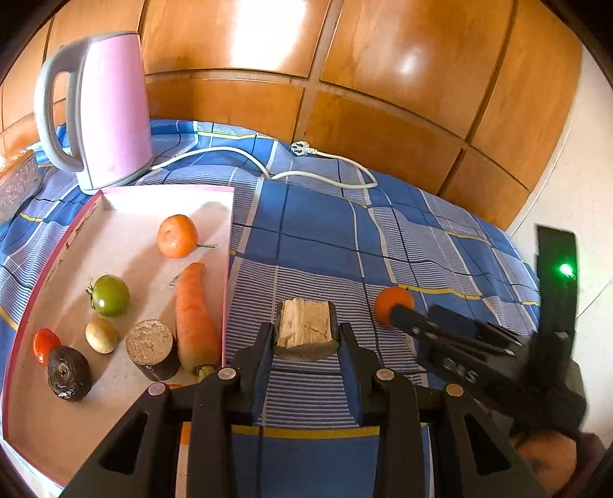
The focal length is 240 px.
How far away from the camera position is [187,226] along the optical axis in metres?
0.187

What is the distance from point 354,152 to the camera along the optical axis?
1.494 ft

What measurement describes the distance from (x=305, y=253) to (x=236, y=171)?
6.20 inches

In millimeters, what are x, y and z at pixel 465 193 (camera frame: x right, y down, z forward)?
(445, -203, 513)

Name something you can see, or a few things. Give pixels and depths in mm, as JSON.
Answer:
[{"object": "cut woody chunk", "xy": [305, 329], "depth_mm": 106}, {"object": "tangerine", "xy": [176, 236], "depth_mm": 181}]

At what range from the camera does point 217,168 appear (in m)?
0.297

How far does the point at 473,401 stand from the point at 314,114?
0.489 metres

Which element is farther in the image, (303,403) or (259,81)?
(259,81)

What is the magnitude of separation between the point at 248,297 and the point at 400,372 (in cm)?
14.8

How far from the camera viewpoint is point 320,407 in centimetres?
14.5

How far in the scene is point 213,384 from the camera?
0.069 m

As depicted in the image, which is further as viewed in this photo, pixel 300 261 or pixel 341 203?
pixel 341 203

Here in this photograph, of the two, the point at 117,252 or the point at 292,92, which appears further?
the point at 292,92

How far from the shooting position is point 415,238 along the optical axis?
33.5cm

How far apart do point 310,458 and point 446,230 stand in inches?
17.05

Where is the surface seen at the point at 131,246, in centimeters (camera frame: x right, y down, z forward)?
(-17.6, -2.1, 19.3)

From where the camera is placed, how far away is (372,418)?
0.063 m

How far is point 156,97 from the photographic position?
32.0cm
